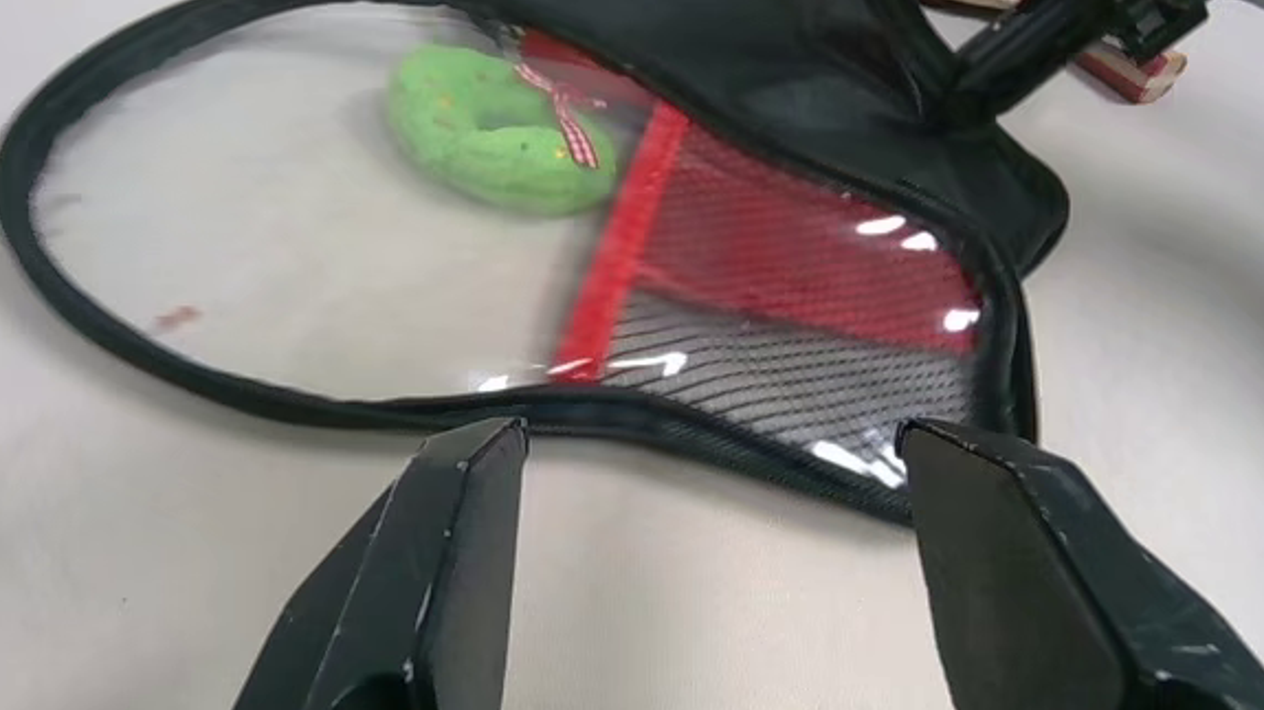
the green plush charm located at (x=484, y=121) z-depth (millimeters)	257
the green plush charm located at (x=484, y=121) physical width (millimeters)	69
